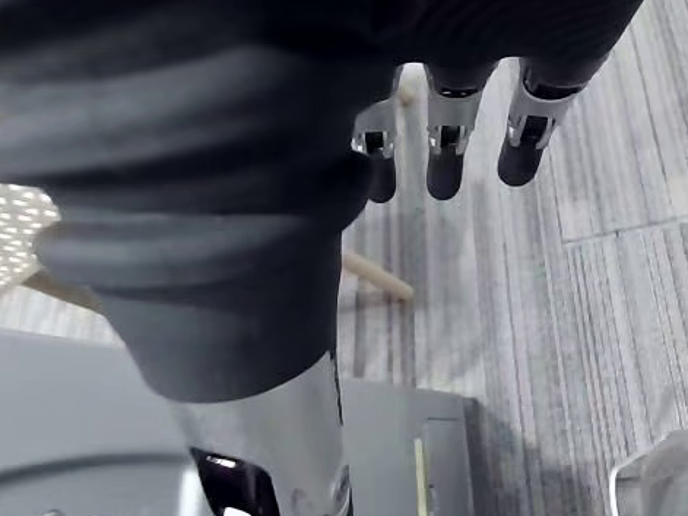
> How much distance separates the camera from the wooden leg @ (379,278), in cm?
56.6 centimetres.
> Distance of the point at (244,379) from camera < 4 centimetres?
No.
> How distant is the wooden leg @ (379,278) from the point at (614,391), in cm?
29.2 centimetres.
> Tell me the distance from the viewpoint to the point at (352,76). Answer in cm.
4.8 centimetres.
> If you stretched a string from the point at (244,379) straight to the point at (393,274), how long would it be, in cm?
58.9 centimetres.
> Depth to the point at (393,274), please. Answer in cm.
64.5 centimetres.
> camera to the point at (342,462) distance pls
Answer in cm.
8.8 centimetres.
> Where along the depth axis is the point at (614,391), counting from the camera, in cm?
43.9 centimetres.
